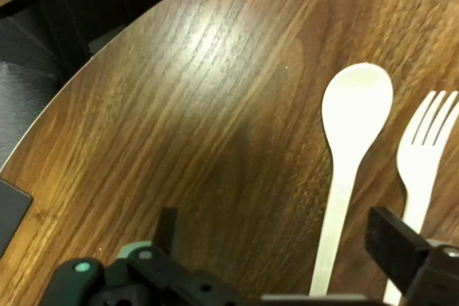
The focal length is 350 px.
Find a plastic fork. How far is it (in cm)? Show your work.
Position in the image: (419, 163)
Edges: (399, 147), (439, 161)
Apparent size = √((439 − 399)² + (161 − 147)²) = 42 px
Physical size ≈ 2.5 cm
Depth = focal length × physical size / apparent size = 350 × 2.5 / 42 = 20.8 cm
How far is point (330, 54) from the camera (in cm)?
19.7
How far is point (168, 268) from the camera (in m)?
0.10
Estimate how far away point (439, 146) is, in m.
0.20
